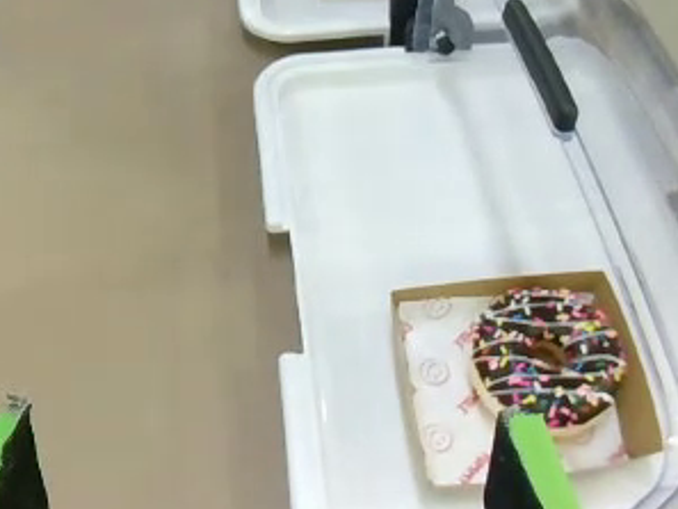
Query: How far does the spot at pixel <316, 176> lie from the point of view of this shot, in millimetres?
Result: 611 mm
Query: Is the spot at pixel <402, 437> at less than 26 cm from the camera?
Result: no
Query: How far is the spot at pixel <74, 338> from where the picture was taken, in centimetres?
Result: 52.6 cm
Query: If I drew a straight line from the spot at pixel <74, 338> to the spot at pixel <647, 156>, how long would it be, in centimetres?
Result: 36.9 cm
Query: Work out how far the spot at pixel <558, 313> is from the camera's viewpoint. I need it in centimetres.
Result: 49.5 cm
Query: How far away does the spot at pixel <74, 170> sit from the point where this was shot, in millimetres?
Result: 618 mm
